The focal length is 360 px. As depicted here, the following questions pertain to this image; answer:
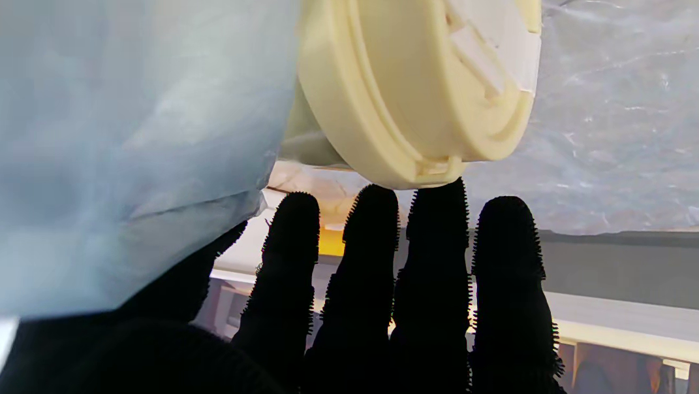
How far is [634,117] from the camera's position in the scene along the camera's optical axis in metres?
0.203

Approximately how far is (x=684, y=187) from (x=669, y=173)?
3.6 cm

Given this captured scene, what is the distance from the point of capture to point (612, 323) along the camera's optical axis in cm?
40.4

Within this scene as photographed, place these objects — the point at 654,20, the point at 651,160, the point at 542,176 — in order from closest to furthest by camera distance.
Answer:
the point at 654,20 → the point at 651,160 → the point at 542,176

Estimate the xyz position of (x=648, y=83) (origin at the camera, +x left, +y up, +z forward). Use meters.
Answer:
(-0.143, 0.054, 0.174)

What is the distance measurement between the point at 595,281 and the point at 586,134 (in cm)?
28.3

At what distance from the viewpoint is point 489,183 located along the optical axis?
349 mm

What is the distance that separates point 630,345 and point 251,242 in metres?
0.455

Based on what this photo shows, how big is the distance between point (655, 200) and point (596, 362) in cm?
19.6

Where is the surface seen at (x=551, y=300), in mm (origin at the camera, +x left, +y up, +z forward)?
(-251, -129, 449)

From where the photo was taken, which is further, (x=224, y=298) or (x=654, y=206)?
(x=224, y=298)

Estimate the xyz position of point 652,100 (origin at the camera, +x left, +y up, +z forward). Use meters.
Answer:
(-0.155, 0.049, 0.186)

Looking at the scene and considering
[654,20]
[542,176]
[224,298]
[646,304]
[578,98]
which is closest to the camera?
[654,20]

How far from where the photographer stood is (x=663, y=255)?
0.403 m

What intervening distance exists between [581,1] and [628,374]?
0.408 m

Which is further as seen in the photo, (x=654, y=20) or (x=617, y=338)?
(x=617, y=338)

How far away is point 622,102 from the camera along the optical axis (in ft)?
0.630

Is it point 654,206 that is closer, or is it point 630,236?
point 654,206

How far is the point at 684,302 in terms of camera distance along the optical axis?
37.5 cm

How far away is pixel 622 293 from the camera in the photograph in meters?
0.410

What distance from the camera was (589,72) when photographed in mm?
173

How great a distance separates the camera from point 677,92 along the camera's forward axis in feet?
0.578

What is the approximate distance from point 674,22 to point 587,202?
252 millimetres
